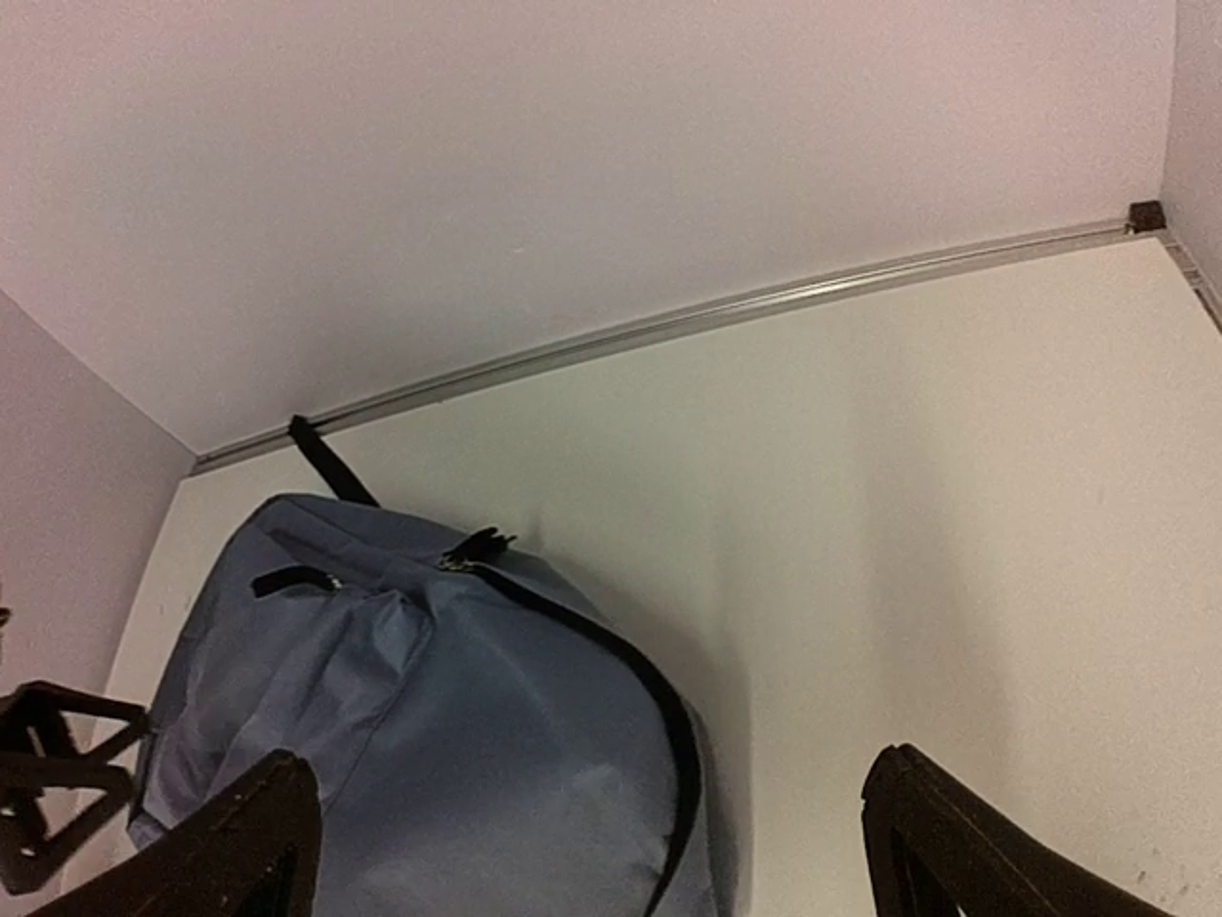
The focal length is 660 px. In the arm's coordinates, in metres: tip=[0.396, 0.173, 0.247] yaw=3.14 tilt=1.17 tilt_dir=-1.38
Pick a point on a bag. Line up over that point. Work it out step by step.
Bag: pixel (503, 755)
Where the gripper would land: (815, 850)
Offset right in the image ≈ -0.116 m
Offset up in the image ≈ 0.046 m
Image right, in the arm's axes = (cos(yaw), sin(yaw)) = (cos(3.14), sin(3.14)) = (-1.000, 0.002)
Image up, in the arm's axes = (-sin(yaw), cos(yaw)) = (-0.002, -1.000)
Move = offset right * image right + offset up * image up = -0.116 * (-1.000, 0.002) + 0.046 * (-0.002, -1.000) = (0.116, -0.046) m
New position = tip + move = (0.396, 0.173) + (0.116, -0.046) = (0.512, 0.127) m
Length of the move = sqrt(0.116^2 + (-0.046)^2) = 0.125 m
Lined up already (within 0.02 m)? 0.125 >= 0.02, so no
